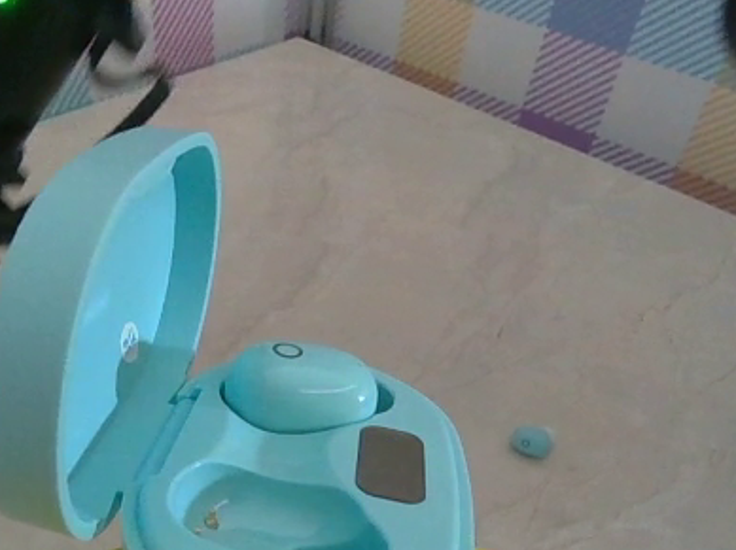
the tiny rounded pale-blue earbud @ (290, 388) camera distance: 9.8 centimeters
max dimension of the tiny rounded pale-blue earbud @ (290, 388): 2.1 centimeters
